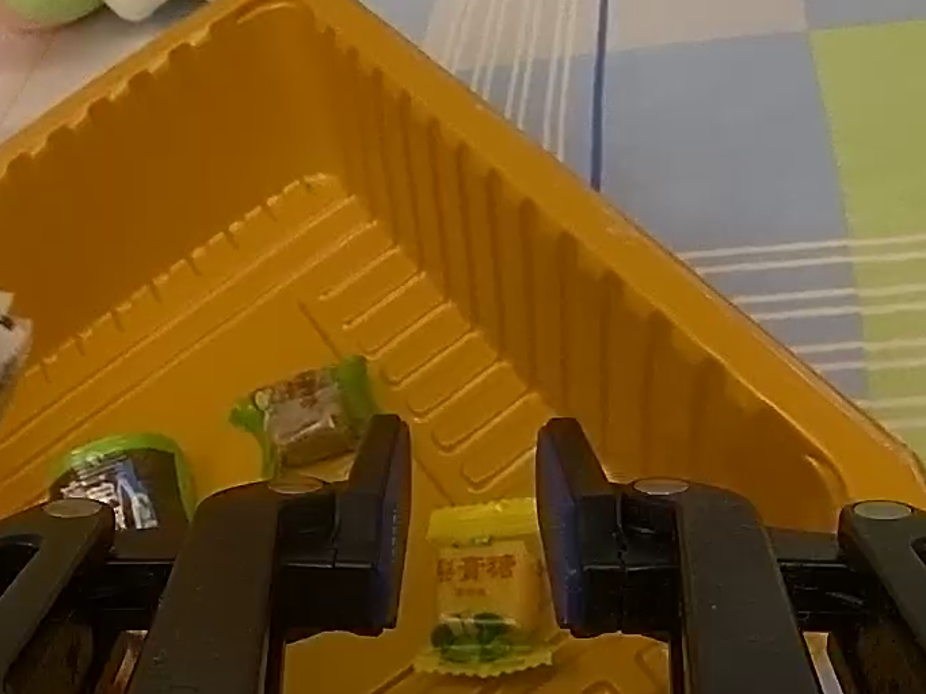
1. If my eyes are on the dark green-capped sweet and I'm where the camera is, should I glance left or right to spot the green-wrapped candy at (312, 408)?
Right
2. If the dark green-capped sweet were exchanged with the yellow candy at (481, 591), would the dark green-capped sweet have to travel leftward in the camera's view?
No
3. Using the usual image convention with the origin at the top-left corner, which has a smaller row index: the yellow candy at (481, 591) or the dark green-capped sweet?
The dark green-capped sweet
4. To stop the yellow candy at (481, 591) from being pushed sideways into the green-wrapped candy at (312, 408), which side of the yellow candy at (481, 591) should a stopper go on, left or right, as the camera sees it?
Left
